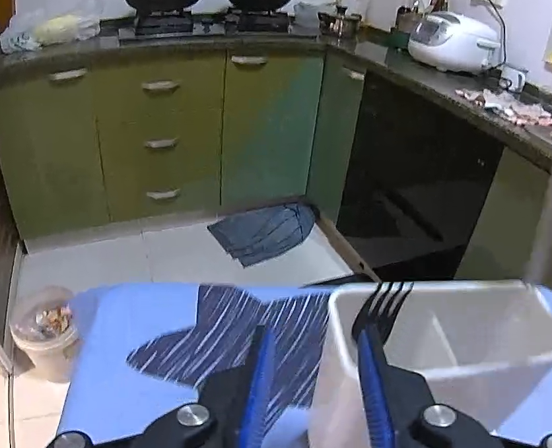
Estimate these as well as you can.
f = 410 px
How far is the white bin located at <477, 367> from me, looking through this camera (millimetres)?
Somewhere near 174 millimetres.
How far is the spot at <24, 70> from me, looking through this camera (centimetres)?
Looks like 109.6 centimetres.
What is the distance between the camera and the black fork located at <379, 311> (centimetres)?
22.7 centimetres, roughly.
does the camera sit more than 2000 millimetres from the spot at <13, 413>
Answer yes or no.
No
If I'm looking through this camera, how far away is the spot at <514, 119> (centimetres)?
It's about 84.6 centimetres away.
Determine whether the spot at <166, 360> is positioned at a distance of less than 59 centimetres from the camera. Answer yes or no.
Yes
